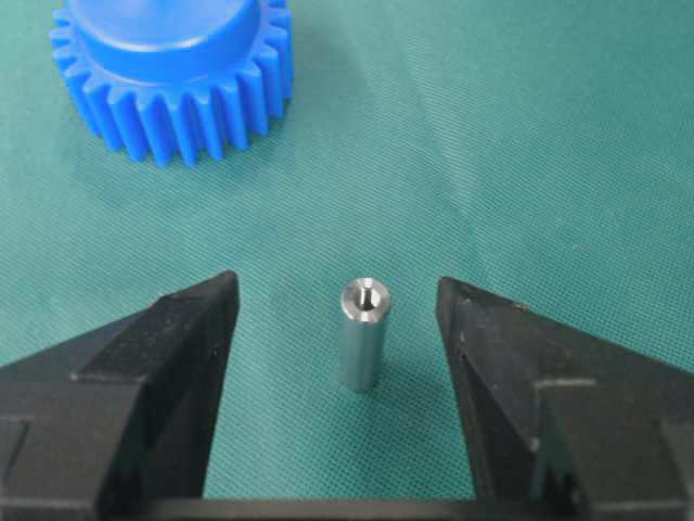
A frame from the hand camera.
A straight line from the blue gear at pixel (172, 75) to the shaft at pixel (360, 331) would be 106 mm long.
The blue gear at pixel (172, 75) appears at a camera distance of 216 mm.
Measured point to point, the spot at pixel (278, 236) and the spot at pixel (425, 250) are 48 mm apart.
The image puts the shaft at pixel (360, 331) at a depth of 165 mm.
